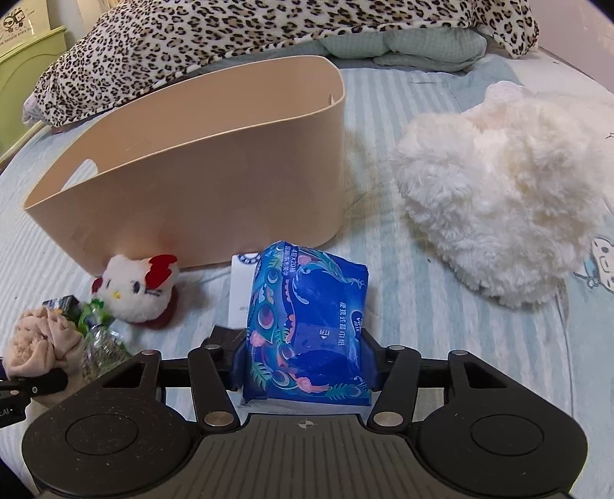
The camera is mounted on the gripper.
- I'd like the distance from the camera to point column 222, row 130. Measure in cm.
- Around 31.4 cm.
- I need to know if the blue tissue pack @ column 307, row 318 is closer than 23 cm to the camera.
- Yes.
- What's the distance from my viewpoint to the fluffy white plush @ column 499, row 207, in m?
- Around 0.145 m.
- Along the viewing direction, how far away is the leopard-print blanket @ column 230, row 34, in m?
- Around 0.444 m.
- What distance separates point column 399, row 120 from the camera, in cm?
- Around 34.6 cm.
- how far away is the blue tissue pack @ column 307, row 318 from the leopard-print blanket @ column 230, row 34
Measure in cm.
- Around 63.3 cm.
